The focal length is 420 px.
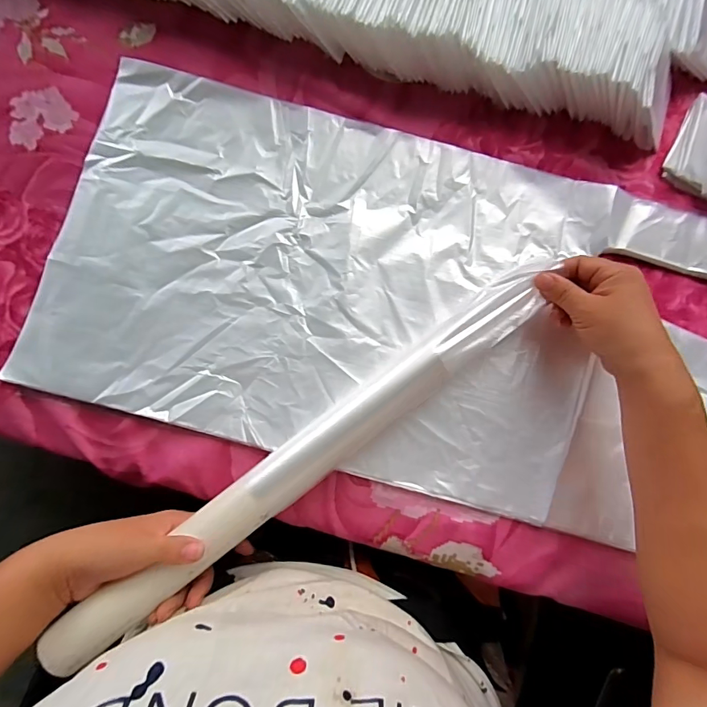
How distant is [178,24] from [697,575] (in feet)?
2.02

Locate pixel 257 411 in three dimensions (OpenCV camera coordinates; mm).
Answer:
(-82, 50, 368)

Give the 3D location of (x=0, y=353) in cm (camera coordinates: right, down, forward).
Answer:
(-29.8, 0.0, 37.7)

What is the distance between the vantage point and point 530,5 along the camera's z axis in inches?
14.03

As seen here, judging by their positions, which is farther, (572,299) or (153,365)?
(153,365)

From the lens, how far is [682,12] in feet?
1.20

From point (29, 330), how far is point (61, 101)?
0.21 meters

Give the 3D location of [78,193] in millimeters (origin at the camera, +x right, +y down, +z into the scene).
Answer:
(-243, -142, 393)

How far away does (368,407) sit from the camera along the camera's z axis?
340 mm

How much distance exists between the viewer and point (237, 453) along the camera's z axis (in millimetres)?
371

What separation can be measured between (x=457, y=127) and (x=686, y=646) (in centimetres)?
43.6

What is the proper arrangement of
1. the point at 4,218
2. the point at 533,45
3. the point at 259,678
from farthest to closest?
the point at 4,218
the point at 533,45
the point at 259,678

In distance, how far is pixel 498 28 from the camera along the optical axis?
1.166 feet

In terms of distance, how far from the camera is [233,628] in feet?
0.76

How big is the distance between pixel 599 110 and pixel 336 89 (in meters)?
0.24

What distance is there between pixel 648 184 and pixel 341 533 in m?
0.43

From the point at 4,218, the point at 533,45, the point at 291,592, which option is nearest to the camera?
the point at 291,592

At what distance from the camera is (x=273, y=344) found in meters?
0.37

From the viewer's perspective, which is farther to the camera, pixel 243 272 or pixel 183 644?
pixel 243 272

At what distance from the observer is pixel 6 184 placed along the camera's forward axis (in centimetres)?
40.3

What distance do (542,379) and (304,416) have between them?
0.693 feet

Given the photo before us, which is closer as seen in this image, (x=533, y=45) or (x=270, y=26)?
(x=533, y=45)

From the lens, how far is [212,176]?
0.39 meters
